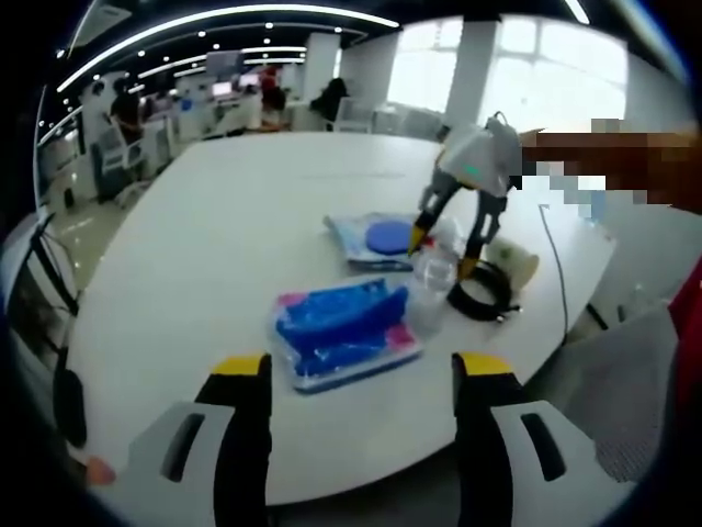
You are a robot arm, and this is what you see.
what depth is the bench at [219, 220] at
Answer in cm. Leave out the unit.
36.0
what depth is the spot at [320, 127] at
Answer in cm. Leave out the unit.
265.7
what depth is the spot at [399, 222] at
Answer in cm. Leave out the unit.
40.5
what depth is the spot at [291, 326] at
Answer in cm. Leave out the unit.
19.7
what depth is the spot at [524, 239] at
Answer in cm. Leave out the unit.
47.8
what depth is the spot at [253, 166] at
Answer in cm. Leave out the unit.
57.4
